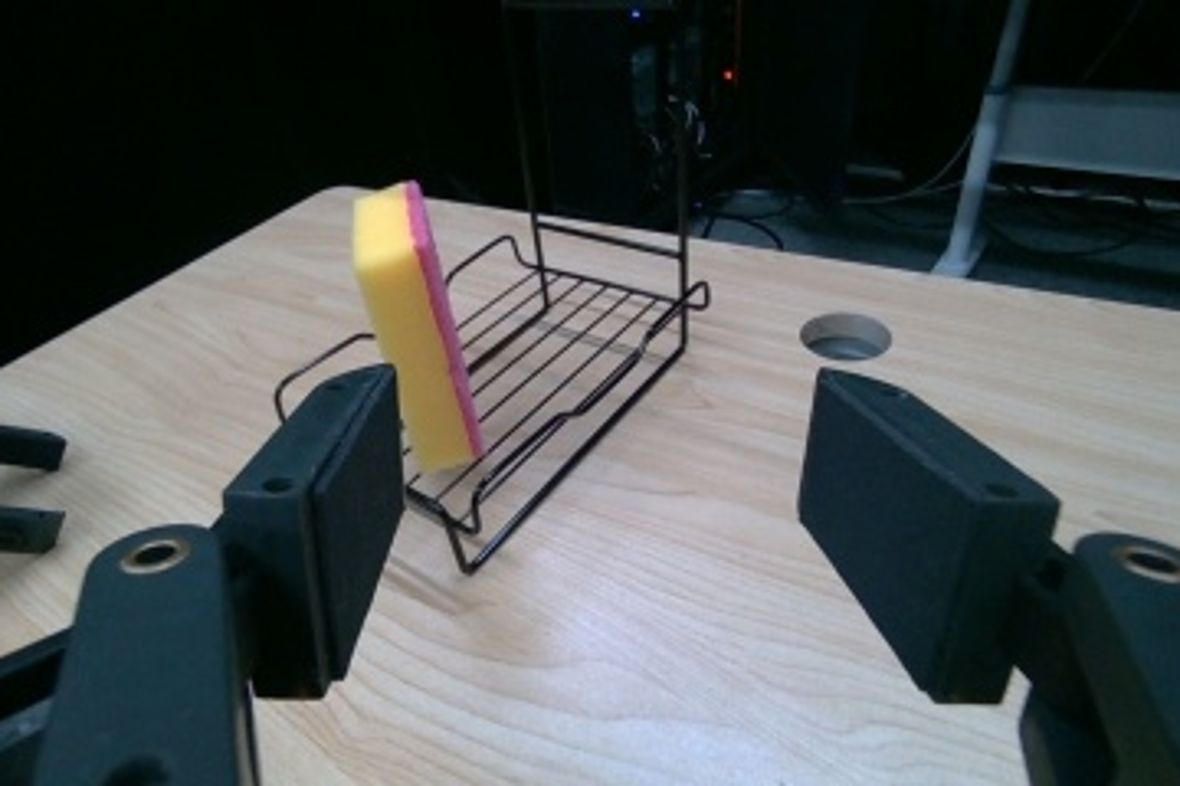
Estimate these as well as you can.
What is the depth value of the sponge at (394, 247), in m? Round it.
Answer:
0.26 metres
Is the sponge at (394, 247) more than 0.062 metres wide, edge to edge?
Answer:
no
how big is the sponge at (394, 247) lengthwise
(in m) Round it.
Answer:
0.12 metres
